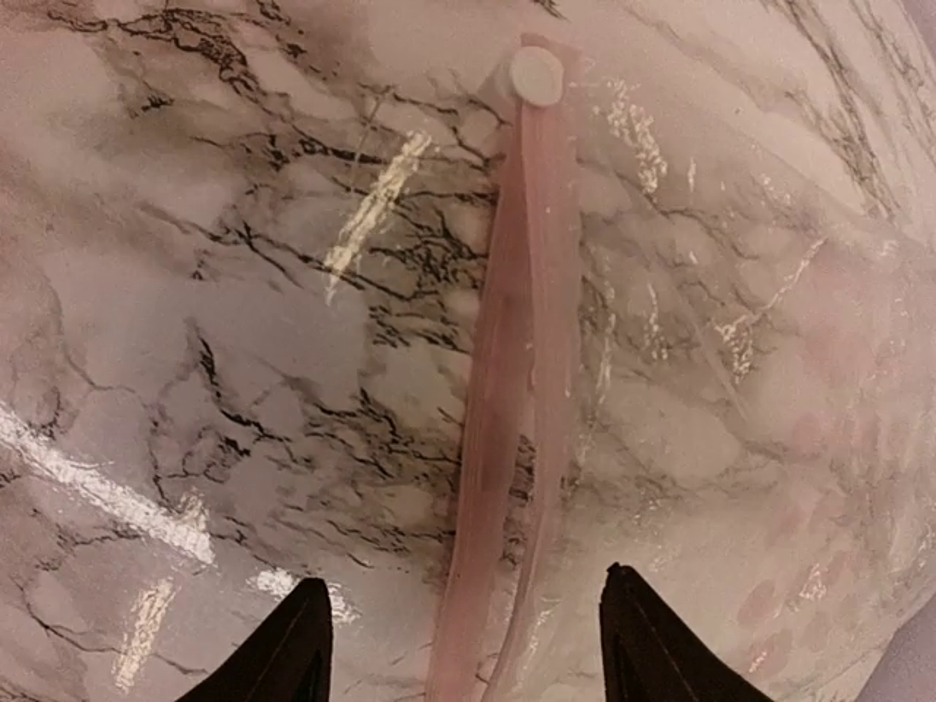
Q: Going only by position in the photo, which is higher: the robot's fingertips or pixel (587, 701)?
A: the robot's fingertips
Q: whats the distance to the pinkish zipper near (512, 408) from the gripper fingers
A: 5.5 centimeters
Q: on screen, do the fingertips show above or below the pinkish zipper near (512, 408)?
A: below
